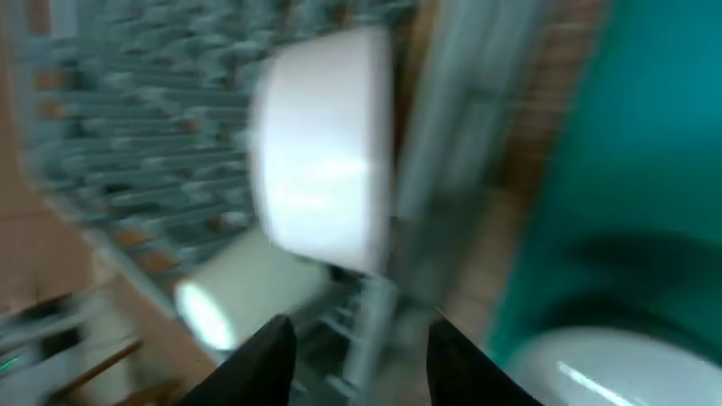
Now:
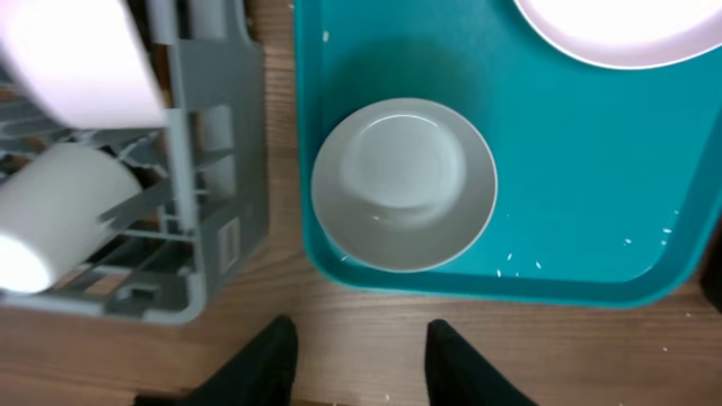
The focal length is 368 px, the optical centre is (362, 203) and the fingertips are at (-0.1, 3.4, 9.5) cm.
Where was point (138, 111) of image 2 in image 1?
[358, 266]
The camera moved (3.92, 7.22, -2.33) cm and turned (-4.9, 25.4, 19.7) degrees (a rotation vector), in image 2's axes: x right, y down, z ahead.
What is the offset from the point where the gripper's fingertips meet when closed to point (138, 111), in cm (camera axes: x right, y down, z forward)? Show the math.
In image 1: (358, 266)
Lens distortion: small
Corrected for the turn = (358, 266) rotated by (4.9, -25.4, -19.7) degrees = (206, 266)
Disparity in y = 266 - 111 = 155 px
Pixels from centre = 266 - 203 = 63 px
Depth = (focal length * move down - pixels from centre * move ahead) / disparity = (368 * 7.22 - 63 * (-2.33)) / 155 = (2656.96 - (-146.79)) / 155 = 2803.75 / 155 = 18.1 cm
Right of the camera: about -11.2 cm
Down from the camera: about -4.6 cm
Offset = (right, down, depth) - fingertips = (-11.2, -4.6, 18.1) - (-0.1, 3.4, 9.5) = (-11.1, -8.0, 8.6) cm
Would the fingertips close on that exact spot? no
